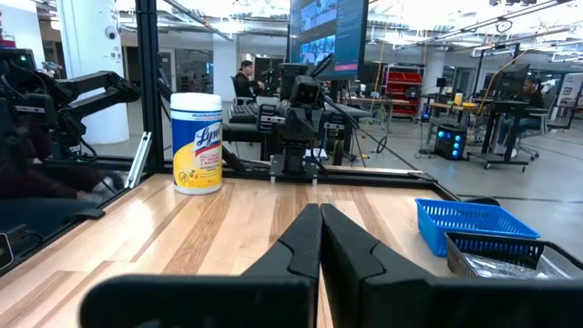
Q: How much distance separates the camera from the spot at pixel (421, 24) (metres)?
A: 5.11 meters
Q: Depth of the spot at pixel (278, 255) from the viewer (metres)?
A: 0.07 meters
Q: Distance from the spot at pixel (223, 19) to the spot at pixel (421, 24) (metres)?
A: 3.41 meters
